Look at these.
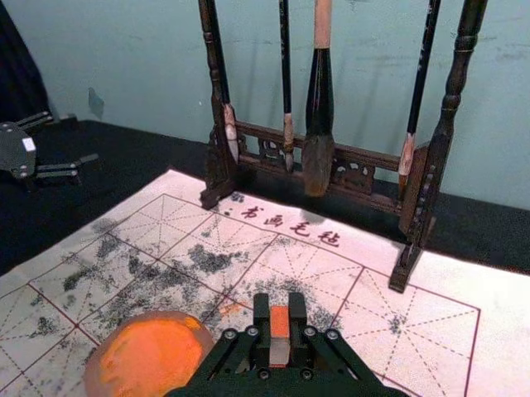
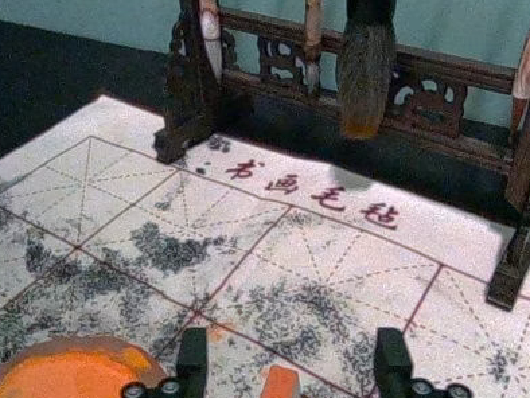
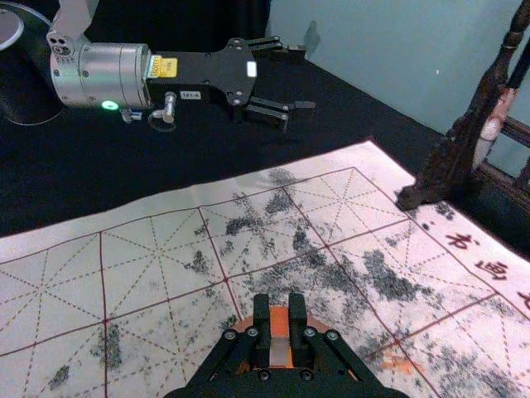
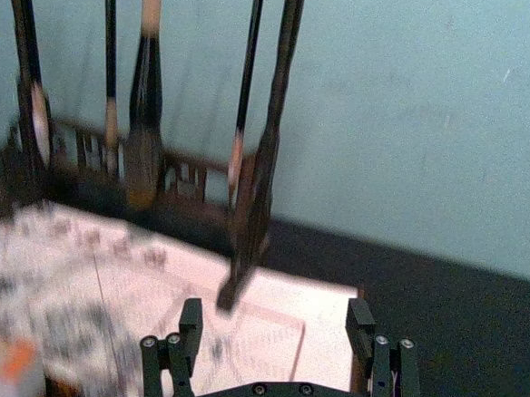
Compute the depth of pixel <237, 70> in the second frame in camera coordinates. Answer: It's roughly 38.4 cm from the lens.
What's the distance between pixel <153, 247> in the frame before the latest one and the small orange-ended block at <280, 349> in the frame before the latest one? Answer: Approximately 19.8 cm.
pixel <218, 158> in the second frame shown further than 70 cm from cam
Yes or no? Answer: no
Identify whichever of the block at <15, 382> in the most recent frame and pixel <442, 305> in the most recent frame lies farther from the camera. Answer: Pixel <442, 305> in the most recent frame is the more distant one.
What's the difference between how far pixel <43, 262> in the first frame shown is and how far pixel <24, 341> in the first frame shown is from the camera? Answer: Pixel <43, 262> in the first frame shown is farther by 8.5 cm.
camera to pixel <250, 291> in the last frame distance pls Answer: The depth is 31.5 cm.
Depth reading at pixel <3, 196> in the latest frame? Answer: The camera is 34.4 cm from pixel <3, 196> in the latest frame.
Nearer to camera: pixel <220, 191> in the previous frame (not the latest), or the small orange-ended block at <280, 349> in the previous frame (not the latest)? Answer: It looks like the small orange-ended block at <280, 349> in the previous frame (not the latest) is nearer.
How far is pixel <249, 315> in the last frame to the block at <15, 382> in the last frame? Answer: I'd say 17.6 cm.
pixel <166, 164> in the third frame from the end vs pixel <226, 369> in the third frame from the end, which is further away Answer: It's pixel <166, 164> in the third frame from the end.
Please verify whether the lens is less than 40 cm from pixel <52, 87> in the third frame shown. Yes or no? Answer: yes
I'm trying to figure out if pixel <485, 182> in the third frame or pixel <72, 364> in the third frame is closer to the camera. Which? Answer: Pixel <72, 364> in the third frame, by the look of it.
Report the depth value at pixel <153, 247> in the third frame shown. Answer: About 30.7 cm from the camera.
